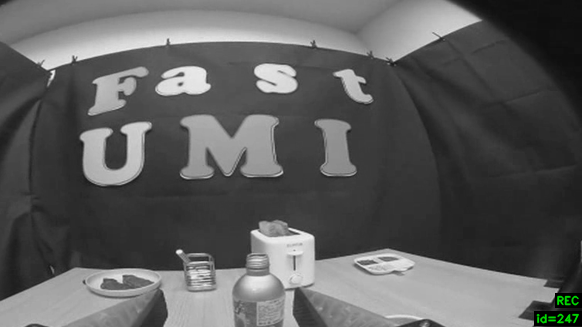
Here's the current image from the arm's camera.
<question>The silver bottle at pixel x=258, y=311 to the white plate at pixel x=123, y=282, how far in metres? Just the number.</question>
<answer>0.485</answer>
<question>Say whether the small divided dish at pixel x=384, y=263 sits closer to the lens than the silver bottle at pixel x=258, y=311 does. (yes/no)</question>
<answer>no</answer>
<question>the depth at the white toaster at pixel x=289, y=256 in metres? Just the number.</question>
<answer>0.537</answer>
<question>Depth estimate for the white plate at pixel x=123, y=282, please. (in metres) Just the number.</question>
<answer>0.487</answer>
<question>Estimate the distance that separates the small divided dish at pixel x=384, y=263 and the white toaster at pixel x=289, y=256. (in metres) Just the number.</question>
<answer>0.326</answer>
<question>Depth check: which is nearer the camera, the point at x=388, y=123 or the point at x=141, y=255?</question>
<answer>point at x=141, y=255</answer>
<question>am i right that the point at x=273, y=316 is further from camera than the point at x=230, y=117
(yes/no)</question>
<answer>no</answer>
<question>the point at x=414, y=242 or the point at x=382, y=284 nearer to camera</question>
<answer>point at x=382, y=284</answer>
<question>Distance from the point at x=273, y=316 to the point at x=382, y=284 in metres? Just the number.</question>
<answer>0.385</answer>
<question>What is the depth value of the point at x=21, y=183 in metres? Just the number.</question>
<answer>0.583</answer>
